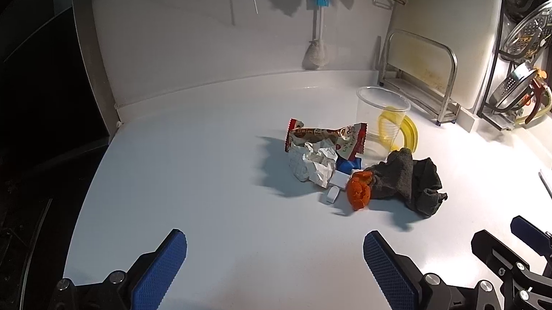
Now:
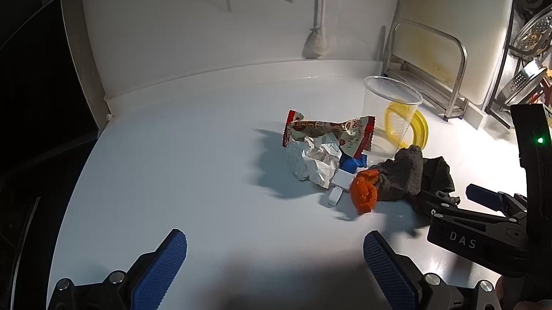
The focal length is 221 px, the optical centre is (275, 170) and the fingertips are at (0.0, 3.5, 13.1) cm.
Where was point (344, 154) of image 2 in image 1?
[340, 157]
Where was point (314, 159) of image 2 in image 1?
[313, 161]
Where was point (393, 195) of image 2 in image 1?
[385, 193]
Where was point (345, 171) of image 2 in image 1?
[342, 172]
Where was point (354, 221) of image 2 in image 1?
[349, 216]
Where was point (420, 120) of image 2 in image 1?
[409, 125]
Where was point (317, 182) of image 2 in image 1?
[316, 182]
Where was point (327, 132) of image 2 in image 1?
[325, 138]
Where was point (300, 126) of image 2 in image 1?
[300, 133]
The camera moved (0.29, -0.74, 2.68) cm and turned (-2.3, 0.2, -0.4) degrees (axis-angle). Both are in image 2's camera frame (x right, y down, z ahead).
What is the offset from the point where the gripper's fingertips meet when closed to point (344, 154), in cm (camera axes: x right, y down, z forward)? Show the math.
In image 1: (340, 157)
Lens distortion: small
Corrected for the turn = (340, 157) rotated by (2.3, -0.2, 0.4) degrees = (339, 149)
Shift in x = 339 − 344 = -5 px, too small to triangulate
Depth by eye ≈ 21.9 cm
Right of the camera ≈ 7.1 cm
Down from the camera ≈ -1.6 cm
From the fingertips = (right, down, depth) − fingertips = (7.1, -1.6, 21.9) − (0.0, 3.5, 13.1) = (7.1, -5.1, 8.8) cm
If I closed now, would that point be between the fingertips? no
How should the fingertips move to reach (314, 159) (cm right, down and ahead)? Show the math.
In image 1: (313, 161)
Lens distortion: small
Corrected for the turn = (313, 161) rotated by (2.3, -0.2, 0.4) degrees = (312, 152)
Shift in y = 152 − 159 = -7 px, too small to triangulate
Depth by eye ≈ 20.0 cm
Right of the camera = (x − centre x) × depth ÷ focal length = (314 − 275) × 20.0 ÷ 221 = 3.5 cm
Down from the camera = (y − centre y) × depth ÷ focal length = (159 − 170) × 20.0 ÷ 221 = -1.0 cm
From the fingertips = (right, down, depth) − fingertips = (3.5, -1.0, 20.0) − (0.0, 3.5, 13.1) = (3.5, -4.5, 6.9) cm
If I closed now, would that point be between the fingertips? no
